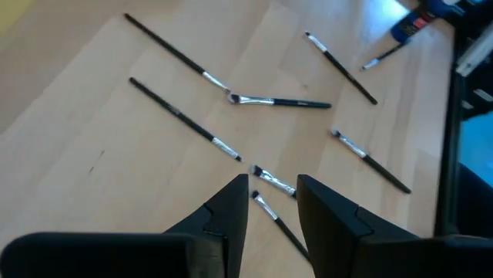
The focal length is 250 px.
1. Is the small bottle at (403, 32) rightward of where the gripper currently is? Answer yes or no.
Yes
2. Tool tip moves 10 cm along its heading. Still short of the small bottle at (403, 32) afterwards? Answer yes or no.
Yes
